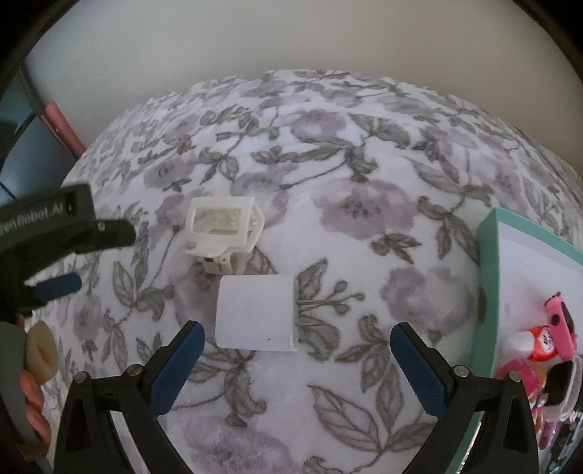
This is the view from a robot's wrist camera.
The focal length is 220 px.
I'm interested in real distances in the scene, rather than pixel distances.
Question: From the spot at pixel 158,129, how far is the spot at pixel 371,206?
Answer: ~14.4 inches.

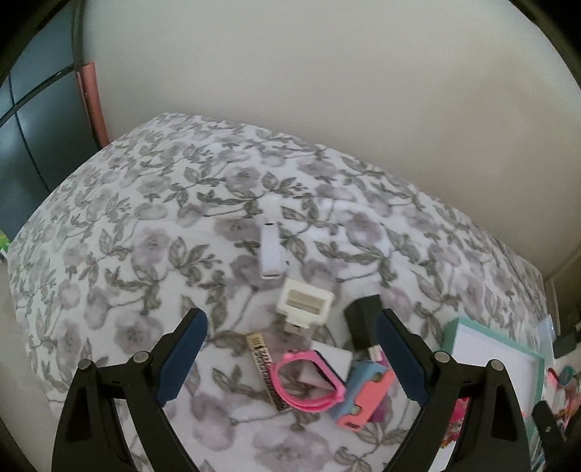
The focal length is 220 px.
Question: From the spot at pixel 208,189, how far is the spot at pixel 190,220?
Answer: ~2.9 inches.

